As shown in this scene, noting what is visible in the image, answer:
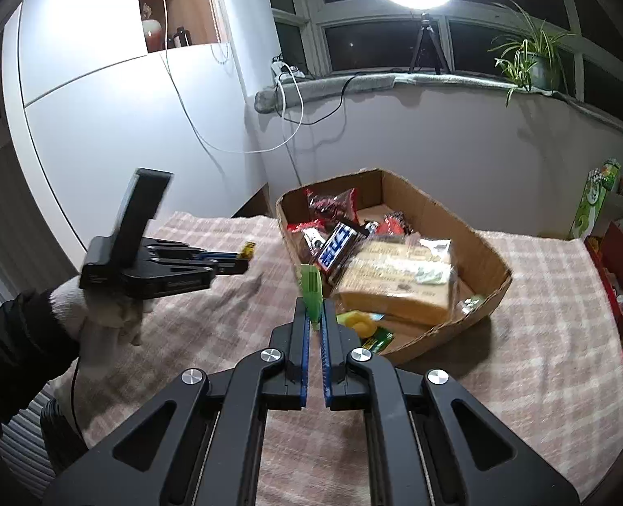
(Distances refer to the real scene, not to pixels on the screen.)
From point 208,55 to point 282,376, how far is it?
76.7 cm

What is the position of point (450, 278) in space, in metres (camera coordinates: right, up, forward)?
(0.126, -0.024, 0.202)

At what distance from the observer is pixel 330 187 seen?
352 millimetres

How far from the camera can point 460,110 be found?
0.48m

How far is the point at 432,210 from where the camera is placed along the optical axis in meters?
0.27

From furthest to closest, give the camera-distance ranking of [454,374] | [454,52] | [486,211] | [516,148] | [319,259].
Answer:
[454,52] → [486,211] → [516,148] → [319,259] → [454,374]

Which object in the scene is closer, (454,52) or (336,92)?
(336,92)

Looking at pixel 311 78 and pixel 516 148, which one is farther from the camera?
pixel 311 78

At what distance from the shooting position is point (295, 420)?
17.3 cm

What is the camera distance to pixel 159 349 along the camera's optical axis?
0.800ft

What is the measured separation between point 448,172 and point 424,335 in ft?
2.03

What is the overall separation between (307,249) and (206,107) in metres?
0.54

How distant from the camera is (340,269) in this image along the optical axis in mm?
252

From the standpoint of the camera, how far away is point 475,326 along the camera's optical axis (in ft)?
0.66

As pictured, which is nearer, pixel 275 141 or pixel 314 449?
pixel 314 449

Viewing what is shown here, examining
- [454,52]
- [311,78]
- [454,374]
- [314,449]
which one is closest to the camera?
[314,449]

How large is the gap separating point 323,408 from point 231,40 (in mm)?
893

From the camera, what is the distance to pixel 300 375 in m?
0.07

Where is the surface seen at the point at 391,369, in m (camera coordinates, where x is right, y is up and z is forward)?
(0.026, -0.038, 0.073)

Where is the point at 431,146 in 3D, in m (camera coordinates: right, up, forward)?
(0.325, 0.282, 0.576)

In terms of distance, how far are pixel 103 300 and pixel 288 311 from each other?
18.7 centimetres

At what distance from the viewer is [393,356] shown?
0.15 m

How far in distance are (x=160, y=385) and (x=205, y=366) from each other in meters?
0.06
